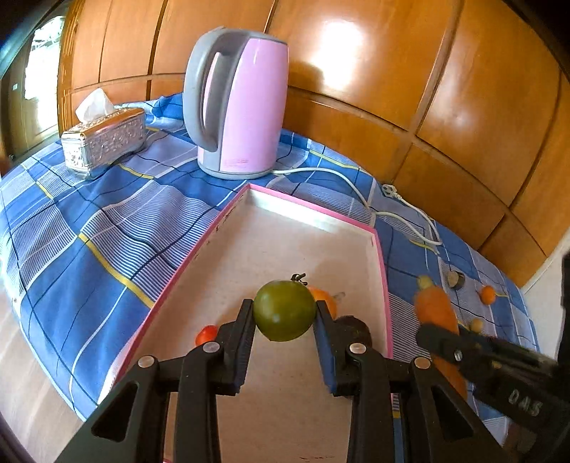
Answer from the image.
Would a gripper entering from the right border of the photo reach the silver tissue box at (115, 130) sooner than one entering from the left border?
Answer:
No.
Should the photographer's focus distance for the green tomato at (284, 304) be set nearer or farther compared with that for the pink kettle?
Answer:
Nearer.
